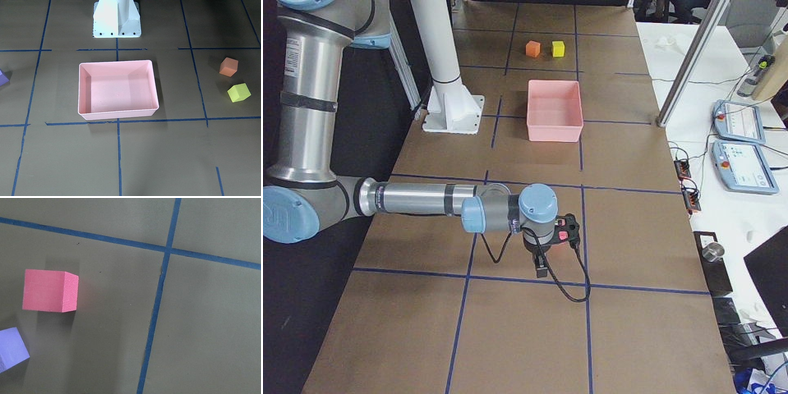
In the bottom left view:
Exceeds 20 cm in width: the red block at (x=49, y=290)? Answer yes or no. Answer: no
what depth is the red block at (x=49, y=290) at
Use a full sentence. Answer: The red block at (x=49, y=290) sits 27.7 cm from the camera.
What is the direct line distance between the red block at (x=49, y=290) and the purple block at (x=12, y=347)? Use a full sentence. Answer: The distance separating the red block at (x=49, y=290) and the purple block at (x=12, y=347) is roughly 12.6 cm.
